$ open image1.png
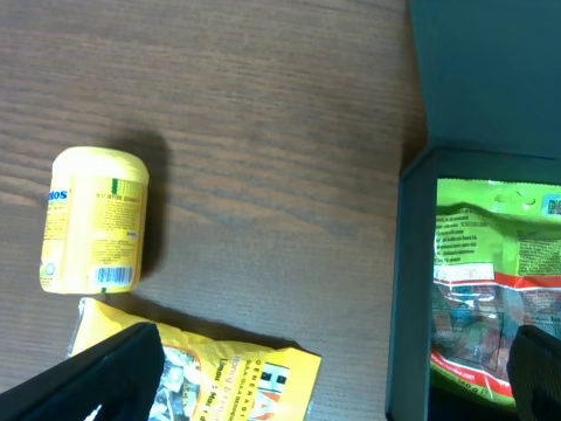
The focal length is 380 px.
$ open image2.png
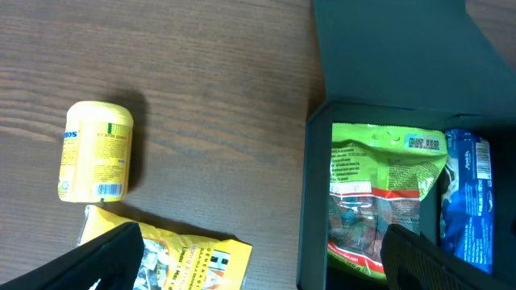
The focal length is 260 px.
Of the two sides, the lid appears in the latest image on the right.
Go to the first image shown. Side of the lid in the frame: right.
